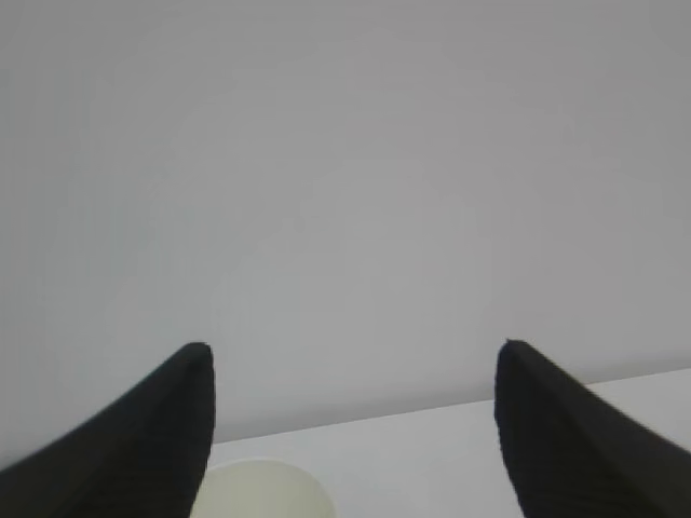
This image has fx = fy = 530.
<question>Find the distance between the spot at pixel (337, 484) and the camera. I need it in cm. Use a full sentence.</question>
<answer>The range from the camera to the spot at pixel (337, 484) is 39.8 centimeters.</answer>
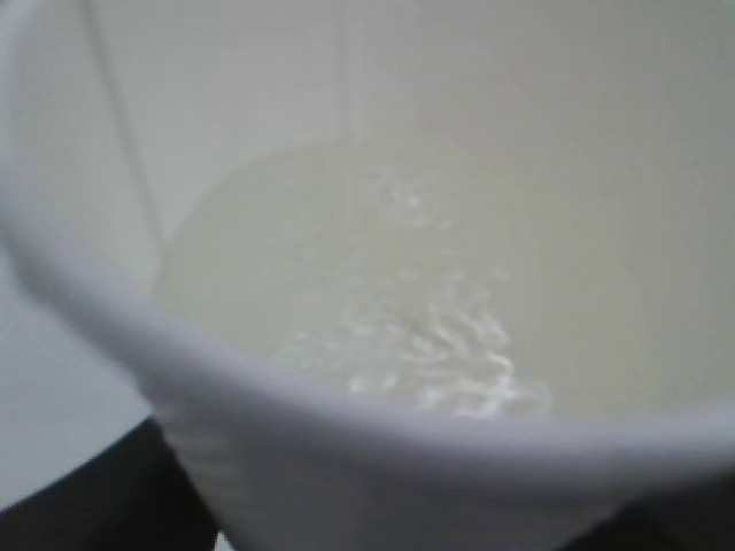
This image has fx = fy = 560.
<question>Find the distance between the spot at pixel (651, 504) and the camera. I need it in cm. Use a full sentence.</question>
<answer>The range from the camera to the spot at pixel (651, 504) is 7.0 centimeters.</answer>
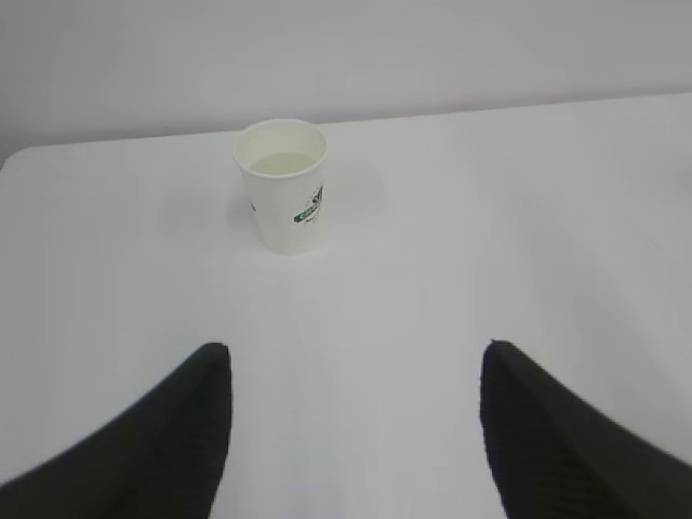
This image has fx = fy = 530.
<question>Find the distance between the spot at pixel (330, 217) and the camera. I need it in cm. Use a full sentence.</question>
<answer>The range from the camera to the spot at pixel (330, 217) is 56.4 centimeters.</answer>
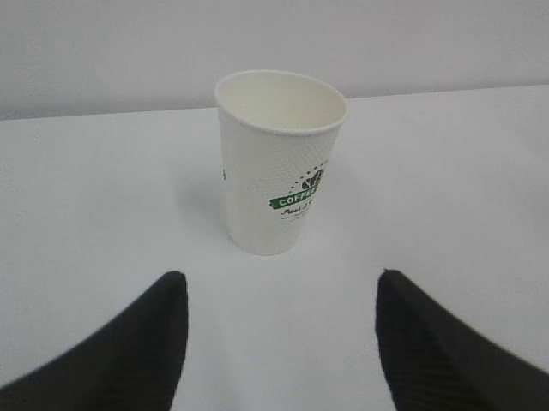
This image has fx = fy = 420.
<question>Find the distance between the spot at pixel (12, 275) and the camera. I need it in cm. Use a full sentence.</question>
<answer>The range from the camera to the spot at pixel (12, 275) is 27.6 centimeters.</answer>
